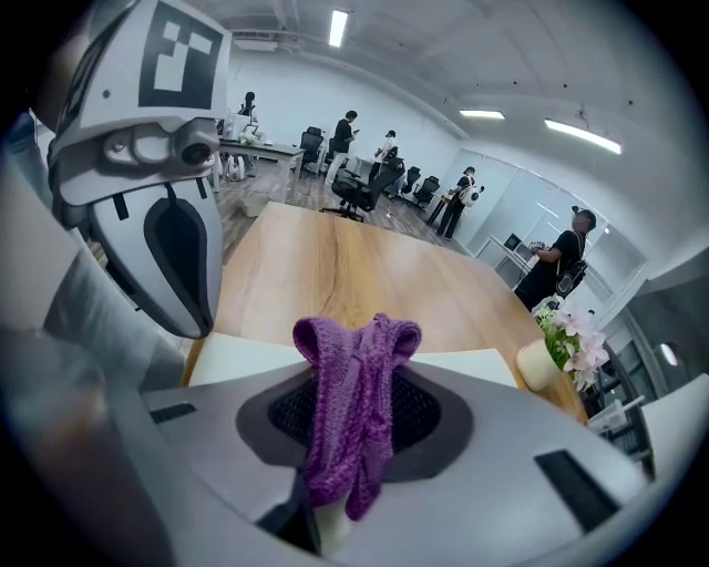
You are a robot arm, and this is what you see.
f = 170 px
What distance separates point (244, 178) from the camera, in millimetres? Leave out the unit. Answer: 2410
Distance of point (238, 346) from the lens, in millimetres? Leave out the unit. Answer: 100
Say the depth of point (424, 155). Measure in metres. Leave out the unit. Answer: 4.008
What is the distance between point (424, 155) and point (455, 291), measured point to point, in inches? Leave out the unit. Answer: 211.3
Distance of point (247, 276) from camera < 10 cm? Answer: no
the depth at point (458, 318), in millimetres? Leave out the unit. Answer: 309
